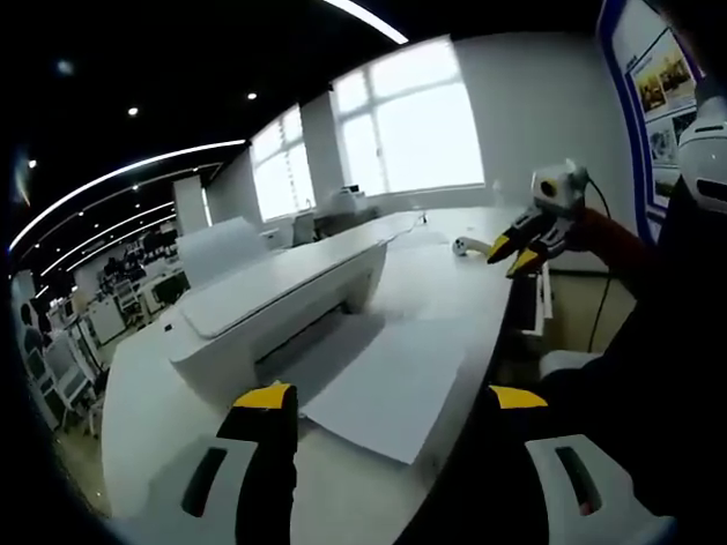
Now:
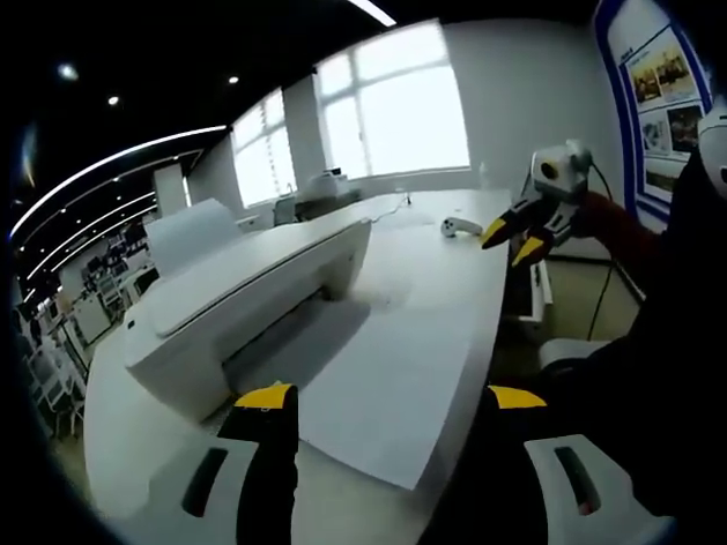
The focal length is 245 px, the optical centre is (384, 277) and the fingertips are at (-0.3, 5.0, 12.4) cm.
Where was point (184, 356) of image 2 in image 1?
[224, 356]
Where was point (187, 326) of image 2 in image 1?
[231, 330]
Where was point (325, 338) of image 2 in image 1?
[344, 347]
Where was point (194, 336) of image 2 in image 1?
[235, 339]
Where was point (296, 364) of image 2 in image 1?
[316, 368]
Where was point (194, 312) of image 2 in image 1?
[236, 319]
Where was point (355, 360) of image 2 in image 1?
[370, 365]
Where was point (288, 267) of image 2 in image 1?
[315, 284]
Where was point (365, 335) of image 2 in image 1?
[380, 344]
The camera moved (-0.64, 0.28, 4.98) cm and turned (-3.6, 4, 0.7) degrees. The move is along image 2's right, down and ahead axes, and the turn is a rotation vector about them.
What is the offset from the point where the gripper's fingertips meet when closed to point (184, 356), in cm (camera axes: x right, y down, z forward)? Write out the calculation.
In image 1: (224, 356)
Lens distortion: too large to triangulate
Estimated depth ≈ 16.0 cm
Right of the camera ≈ -18.5 cm
Down from the camera ≈ 7.3 cm
Offset = (right, down, depth) − fingertips = (-18.5, 7.3, 16.0) − (-0.3, 5.0, 12.4) = (-18.2, 2.3, 3.6) cm
Between the fingers? no
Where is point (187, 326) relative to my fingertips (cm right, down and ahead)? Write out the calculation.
In image 1: (231, 330)
Lens distortion: too large to triangulate
Estimated depth ≈ 16.1 cm
Right of the camera ≈ -17.4 cm
Down from the camera ≈ 4.3 cm
Offset = (right, down, depth) − fingertips = (-17.4, 4.3, 16.1) − (-0.3, 5.0, 12.4) = (-17.1, -0.7, 3.7) cm
Between the fingers? no
